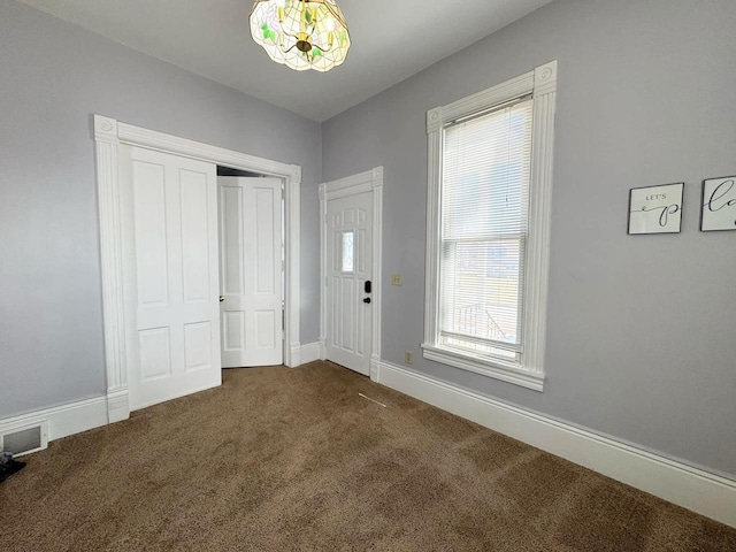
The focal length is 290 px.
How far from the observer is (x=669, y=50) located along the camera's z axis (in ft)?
5.16

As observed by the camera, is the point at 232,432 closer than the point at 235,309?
Yes

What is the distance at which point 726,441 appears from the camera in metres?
1.48

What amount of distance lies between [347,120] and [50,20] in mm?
2424

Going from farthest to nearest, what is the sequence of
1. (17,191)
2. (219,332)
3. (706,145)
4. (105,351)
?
1. (219,332)
2. (105,351)
3. (17,191)
4. (706,145)

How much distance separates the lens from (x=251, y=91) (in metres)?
3.07

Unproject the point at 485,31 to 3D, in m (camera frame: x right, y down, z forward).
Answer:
(0.89, -1.85, 2.21)

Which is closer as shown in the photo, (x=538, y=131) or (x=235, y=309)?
(x=538, y=131)

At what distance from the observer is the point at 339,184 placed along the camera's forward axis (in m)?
3.52

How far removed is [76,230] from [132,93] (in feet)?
4.01

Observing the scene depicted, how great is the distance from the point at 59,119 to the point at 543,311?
147 inches

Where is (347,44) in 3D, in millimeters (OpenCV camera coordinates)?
(-107, -1236, 1564)

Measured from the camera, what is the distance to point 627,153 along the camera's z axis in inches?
67.5

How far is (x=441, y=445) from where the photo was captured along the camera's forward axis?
211 cm

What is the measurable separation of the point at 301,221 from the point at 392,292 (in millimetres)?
1500

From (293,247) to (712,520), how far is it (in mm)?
3729

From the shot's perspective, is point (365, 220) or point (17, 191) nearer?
point (17, 191)

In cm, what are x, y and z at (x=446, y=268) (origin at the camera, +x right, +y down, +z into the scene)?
(71, -7, 264)

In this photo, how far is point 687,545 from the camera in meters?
1.36

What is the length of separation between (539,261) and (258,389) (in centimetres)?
282

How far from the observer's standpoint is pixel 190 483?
1.73 metres

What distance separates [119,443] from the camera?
211 centimetres

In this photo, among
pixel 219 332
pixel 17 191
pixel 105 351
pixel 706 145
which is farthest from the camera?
pixel 219 332
